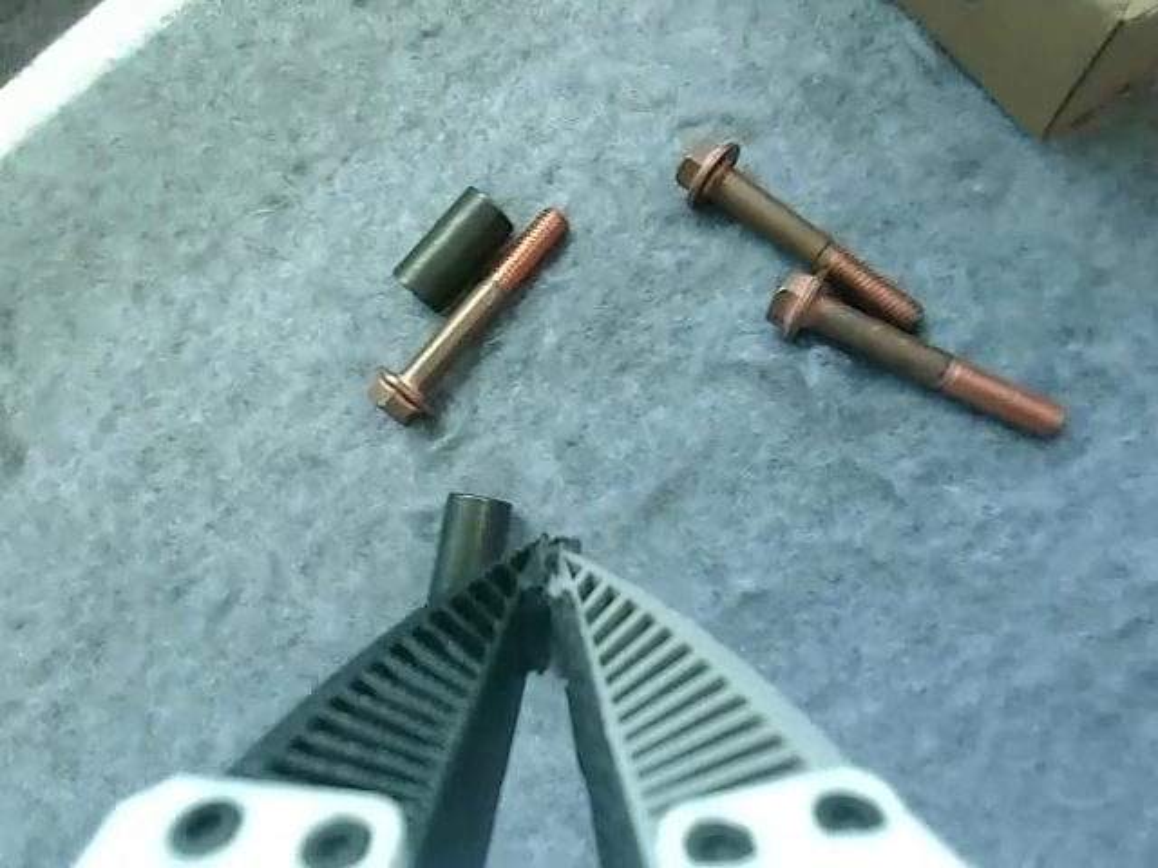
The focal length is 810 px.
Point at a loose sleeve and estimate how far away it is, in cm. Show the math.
Position in the image: (455, 246)
Edge pixels: (417, 297), (498, 205)
Size in pixels = sqrt((498 - 417)**2 + (297 - 205)**2) = 123 px
Physical size ~ 3.5 cm
Distance = focal length * physical size / size in pixels = 810 * 3.5 / 123 = 23.0 cm
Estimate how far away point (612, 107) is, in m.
0.244
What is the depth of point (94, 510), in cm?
25.7
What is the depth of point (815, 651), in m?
0.203
